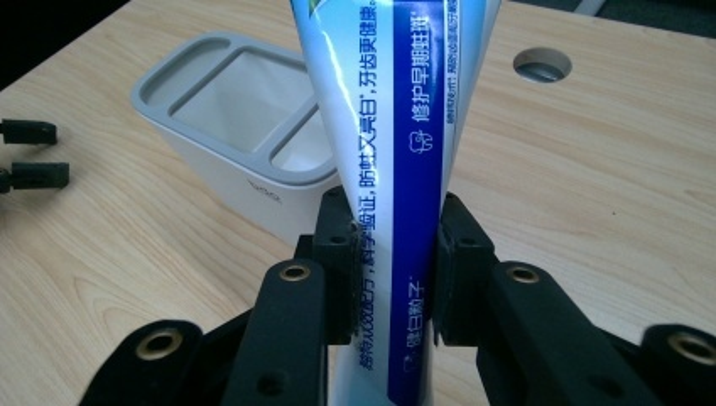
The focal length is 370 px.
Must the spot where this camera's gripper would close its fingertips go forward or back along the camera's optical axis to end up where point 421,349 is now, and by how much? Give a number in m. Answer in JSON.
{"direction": "back", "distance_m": 0.022}

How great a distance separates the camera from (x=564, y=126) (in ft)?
0.965

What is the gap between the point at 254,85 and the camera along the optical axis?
224 millimetres

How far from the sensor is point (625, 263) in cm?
23.3

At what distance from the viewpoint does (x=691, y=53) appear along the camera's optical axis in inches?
12.36

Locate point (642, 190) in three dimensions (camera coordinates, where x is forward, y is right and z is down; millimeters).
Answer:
(257, 201, -9)

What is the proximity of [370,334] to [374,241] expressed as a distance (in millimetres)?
24

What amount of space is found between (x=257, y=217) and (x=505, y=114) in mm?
219

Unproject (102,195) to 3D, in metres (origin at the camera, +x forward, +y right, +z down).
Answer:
(0.331, -0.232, -0.007)

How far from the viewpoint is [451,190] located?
0.280 m

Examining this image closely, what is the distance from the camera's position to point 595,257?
0.238 metres

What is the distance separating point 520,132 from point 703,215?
0.423ft

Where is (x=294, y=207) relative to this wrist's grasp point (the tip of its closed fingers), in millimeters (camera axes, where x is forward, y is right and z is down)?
(71, -40, -4)

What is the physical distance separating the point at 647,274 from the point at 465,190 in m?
0.124

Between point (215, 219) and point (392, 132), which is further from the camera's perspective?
point (215, 219)

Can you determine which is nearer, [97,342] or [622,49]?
[97,342]

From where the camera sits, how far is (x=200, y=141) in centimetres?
18.4

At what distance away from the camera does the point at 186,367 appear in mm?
54

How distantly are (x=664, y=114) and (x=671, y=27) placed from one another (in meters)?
1.367

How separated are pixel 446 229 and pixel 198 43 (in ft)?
0.714

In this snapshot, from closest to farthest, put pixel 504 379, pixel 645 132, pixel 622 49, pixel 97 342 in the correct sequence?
pixel 504 379
pixel 97 342
pixel 645 132
pixel 622 49

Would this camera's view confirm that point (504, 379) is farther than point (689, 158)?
No

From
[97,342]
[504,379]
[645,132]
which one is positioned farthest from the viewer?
[645,132]

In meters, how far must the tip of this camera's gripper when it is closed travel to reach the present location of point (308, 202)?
0.070

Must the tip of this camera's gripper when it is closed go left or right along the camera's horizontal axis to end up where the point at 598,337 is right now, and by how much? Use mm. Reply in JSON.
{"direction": "right", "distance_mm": 28}

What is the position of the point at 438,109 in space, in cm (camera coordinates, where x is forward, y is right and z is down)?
(7.7, 1.7, -2.0)

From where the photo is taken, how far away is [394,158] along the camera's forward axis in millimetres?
80
